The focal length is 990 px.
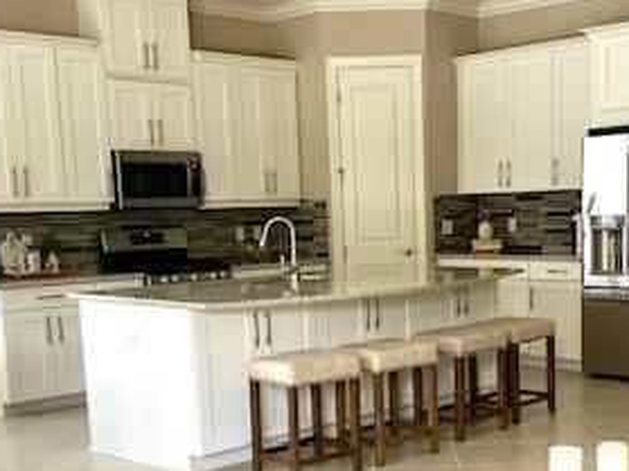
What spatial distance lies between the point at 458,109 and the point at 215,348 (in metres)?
4.11

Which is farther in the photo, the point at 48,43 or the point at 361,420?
the point at 48,43

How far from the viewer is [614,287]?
6.79m

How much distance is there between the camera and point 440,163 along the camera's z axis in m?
8.11

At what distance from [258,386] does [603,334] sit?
318 centimetres

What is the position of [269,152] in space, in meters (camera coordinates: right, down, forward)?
(-0.35, -0.64, 7.99)

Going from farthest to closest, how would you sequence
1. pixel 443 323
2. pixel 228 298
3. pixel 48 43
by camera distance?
pixel 48 43 > pixel 443 323 > pixel 228 298

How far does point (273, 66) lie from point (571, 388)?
3413mm

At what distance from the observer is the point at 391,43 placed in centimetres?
801

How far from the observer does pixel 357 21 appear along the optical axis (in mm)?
8034

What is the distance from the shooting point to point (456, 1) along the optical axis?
8.09 metres

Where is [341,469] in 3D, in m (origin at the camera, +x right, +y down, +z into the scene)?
(0.13, 1.15, 4.76)

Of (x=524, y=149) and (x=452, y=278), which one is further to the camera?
(x=524, y=149)

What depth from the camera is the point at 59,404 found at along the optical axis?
6630 mm

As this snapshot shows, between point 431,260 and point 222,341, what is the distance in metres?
3.55

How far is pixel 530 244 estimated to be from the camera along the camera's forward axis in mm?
8067

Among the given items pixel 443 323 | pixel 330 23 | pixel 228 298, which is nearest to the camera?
pixel 228 298

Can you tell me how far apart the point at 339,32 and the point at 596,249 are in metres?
2.68

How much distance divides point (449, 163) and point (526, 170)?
0.69 meters

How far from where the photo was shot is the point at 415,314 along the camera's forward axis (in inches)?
220

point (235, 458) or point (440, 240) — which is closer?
point (235, 458)

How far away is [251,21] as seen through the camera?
8.23m

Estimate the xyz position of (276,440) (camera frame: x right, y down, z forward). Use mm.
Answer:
(-198, 1059, 5056)
